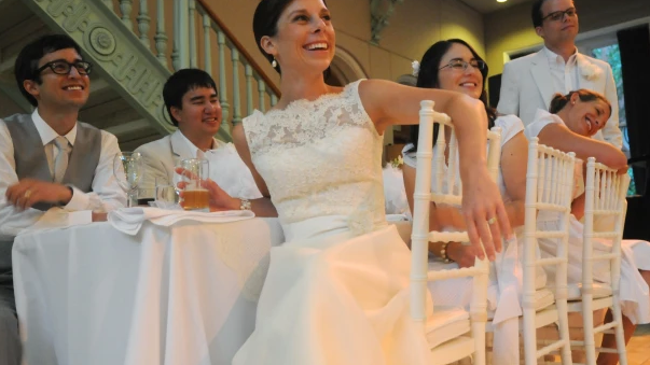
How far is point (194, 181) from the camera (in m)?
1.588
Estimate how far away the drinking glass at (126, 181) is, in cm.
172.1
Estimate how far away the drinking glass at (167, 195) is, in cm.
170.6
